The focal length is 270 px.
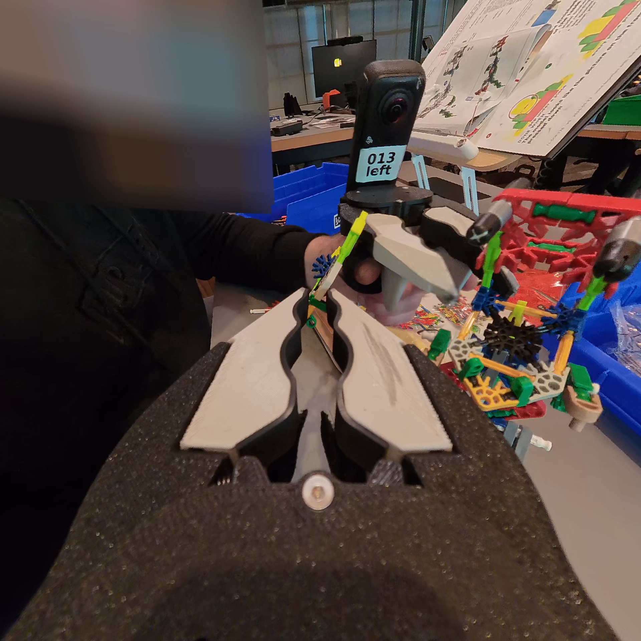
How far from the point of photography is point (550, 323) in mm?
123

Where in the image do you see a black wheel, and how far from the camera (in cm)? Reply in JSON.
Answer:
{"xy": [511, 335], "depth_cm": 12.5}

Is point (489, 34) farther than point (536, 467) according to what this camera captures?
Yes

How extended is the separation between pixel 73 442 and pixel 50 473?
2.6cm

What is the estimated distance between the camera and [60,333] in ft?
0.74

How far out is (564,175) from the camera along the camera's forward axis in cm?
226.1

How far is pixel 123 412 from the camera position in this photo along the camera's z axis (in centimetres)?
29.0

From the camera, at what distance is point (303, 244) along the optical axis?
1.233 ft

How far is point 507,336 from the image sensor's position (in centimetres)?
12.4

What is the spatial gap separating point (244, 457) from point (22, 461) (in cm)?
27.2

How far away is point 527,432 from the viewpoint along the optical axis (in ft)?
0.55

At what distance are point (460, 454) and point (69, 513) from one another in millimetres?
366

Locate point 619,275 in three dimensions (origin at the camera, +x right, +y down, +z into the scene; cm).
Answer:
(9.2, -1.4, 8.3)

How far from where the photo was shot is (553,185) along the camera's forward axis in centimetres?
206.6

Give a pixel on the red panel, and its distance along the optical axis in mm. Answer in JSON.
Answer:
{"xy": [569, 236], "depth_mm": 107}

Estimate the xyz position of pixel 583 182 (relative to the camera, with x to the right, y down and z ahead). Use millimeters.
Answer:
(2173, -1145, 2226)

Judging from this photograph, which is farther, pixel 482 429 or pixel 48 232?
pixel 48 232

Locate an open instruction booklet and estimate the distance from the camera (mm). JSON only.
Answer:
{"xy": [520, 69], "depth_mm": 345}

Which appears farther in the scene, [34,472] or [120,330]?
[120,330]

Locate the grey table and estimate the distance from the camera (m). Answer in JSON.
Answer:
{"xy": [572, 503], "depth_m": 0.198}

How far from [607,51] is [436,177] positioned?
0.63 metres
